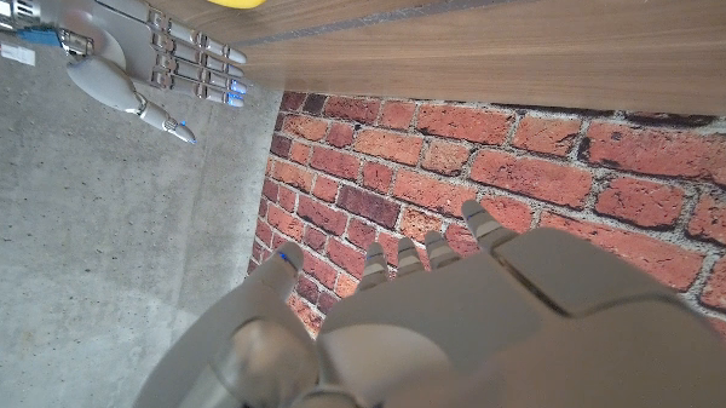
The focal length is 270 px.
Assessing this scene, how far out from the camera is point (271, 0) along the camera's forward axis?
37.6 cm

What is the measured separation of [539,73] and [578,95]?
79 mm

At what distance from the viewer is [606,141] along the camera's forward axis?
0.398 m

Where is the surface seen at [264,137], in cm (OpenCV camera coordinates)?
(-34.2, -21.2, 94.3)

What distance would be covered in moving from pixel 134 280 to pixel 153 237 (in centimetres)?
12.1

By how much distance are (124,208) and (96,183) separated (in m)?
0.080

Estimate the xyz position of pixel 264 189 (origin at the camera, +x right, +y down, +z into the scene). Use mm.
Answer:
(-332, -45, 915)

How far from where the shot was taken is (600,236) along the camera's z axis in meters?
0.390

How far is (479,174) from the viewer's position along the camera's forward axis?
1.635 feet

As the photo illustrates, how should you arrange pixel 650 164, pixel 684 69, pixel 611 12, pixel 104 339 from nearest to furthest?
1. pixel 611 12
2. pixel 684 69
3. pixel 650 164
4. pixel 104 339

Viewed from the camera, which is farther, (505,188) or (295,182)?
(295,182)

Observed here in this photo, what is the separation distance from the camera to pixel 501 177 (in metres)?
0.477

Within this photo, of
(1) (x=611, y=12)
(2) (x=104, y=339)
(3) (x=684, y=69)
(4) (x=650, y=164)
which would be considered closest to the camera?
(1) (x=611, y=12)

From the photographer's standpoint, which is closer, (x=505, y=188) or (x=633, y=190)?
(x=633, y=190)

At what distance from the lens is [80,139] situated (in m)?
0.635

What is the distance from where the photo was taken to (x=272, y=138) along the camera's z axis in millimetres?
900

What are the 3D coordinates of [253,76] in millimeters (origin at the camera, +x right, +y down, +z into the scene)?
(-335, -357, 835)

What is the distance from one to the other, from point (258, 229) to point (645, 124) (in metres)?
0.955

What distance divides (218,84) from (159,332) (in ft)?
2.738

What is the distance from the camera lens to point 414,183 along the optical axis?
1.901ft

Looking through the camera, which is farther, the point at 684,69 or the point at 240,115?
the point at 240,115

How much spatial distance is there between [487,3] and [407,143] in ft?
1.101

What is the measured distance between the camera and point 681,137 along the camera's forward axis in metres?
0.354
